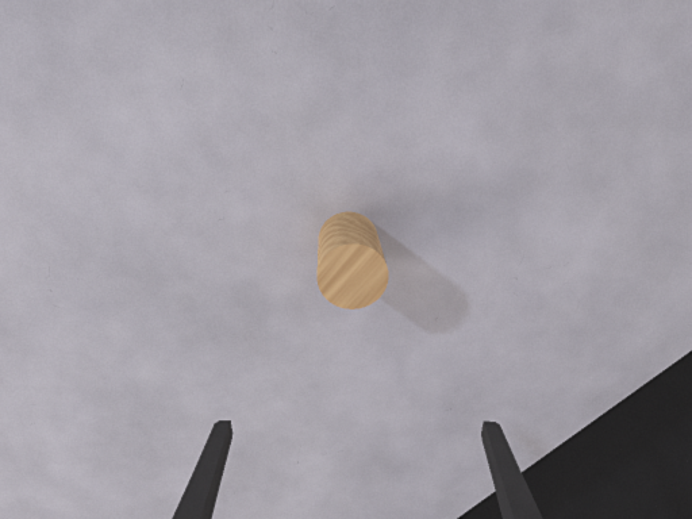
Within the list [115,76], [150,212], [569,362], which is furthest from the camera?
[569,362]

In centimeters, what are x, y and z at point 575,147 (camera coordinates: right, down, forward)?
(10.9, -5.3, 23.5)

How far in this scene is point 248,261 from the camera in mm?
250

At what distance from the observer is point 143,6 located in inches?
8.08

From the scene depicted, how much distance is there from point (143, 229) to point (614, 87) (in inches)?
9.11

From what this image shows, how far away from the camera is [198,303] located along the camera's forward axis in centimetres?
25.8

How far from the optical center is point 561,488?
641mm

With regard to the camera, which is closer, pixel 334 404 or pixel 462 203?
pixel 462 203

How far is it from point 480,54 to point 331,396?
19.5 centimetres

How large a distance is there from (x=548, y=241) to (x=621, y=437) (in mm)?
506

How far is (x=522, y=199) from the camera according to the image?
24.4cm

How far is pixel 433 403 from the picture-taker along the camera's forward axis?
0.289m

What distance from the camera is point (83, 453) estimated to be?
0.293 meters

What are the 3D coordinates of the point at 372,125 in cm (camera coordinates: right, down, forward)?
(1.2, -6.2, 22.7)

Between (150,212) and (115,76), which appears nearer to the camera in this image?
(115,76)

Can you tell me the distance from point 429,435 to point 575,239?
0.142 meters

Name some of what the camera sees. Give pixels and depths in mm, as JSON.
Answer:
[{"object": "cylinder", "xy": [350, 261], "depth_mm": 204}]

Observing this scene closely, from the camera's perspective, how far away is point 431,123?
0.748ft
